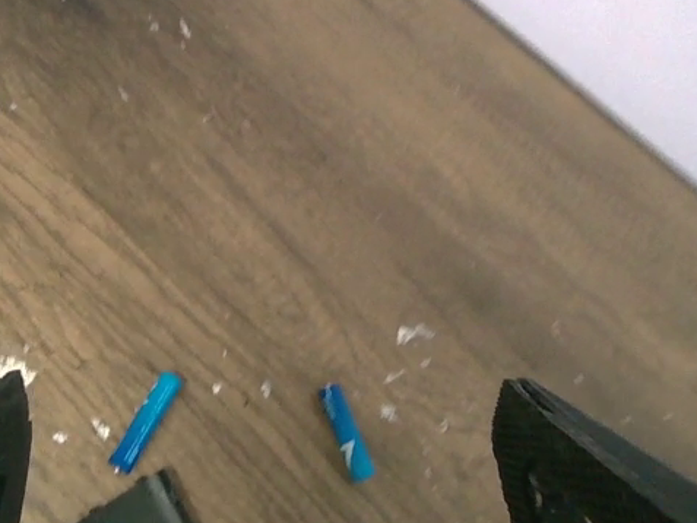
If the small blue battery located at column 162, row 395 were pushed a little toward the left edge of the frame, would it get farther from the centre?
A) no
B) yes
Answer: B
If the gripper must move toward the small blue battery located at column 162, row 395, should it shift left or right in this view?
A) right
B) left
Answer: B
